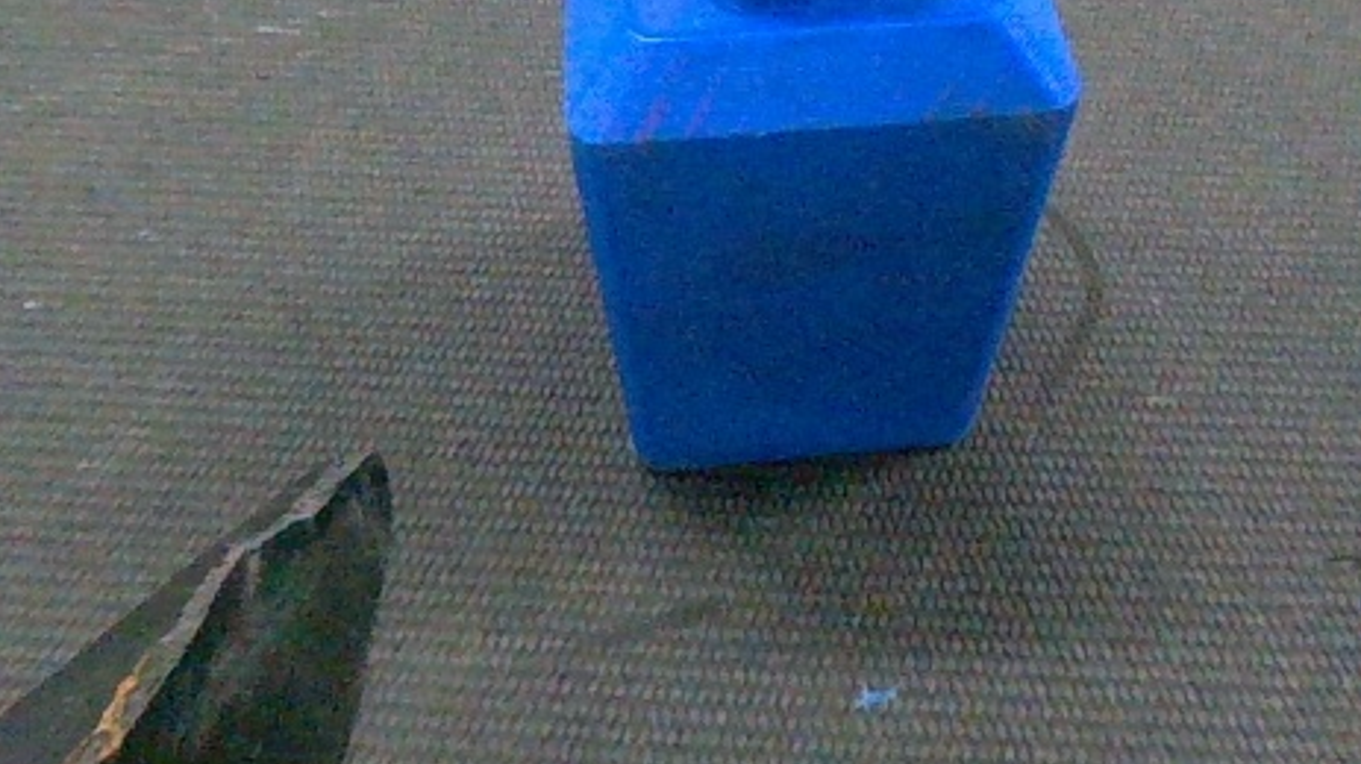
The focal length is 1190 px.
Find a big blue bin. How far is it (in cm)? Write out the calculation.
Pixel: (821, 83)
Endpoints: (564, 102), (1068, 55)
Size in pixels = √((1068 - 564)² + (102 - 55)²) = 506 px
True size ≈ 4.5 cm
Distance = focal length × true size / size in pixels = 1190 × 4.5 / 506 = 10.6 cm
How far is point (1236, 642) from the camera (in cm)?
14.8
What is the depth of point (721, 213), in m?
0.111
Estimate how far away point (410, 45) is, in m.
0.210
